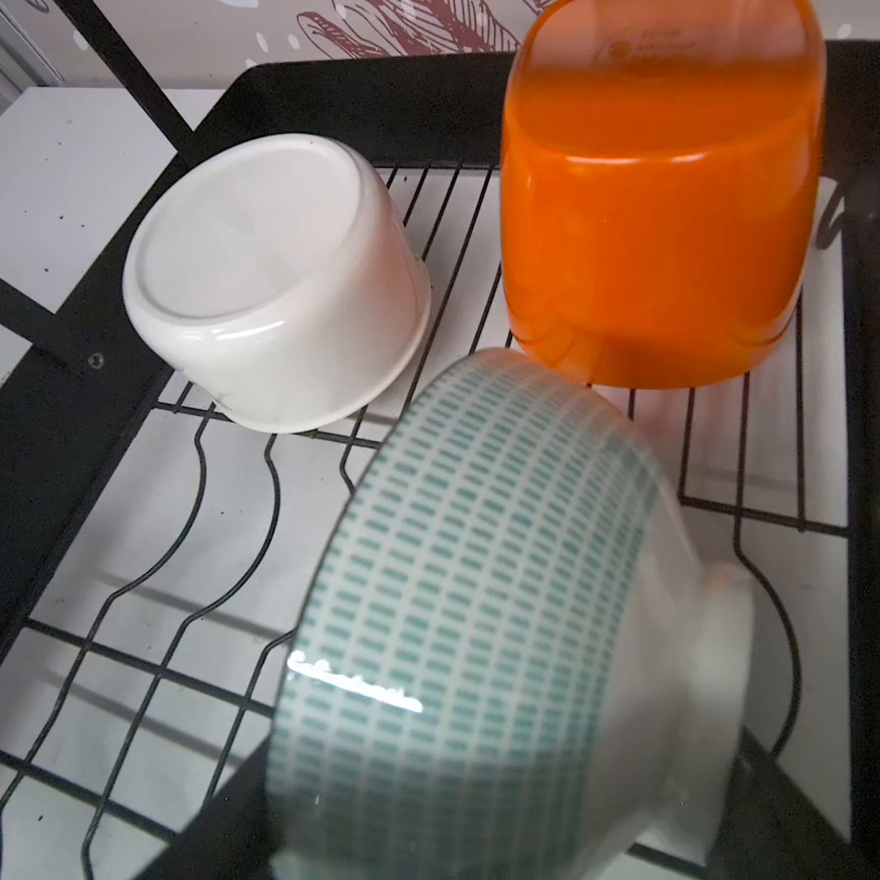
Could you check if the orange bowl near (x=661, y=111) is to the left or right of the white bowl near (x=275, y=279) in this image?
Right.
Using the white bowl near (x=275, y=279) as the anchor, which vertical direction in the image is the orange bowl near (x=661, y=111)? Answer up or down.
Up.
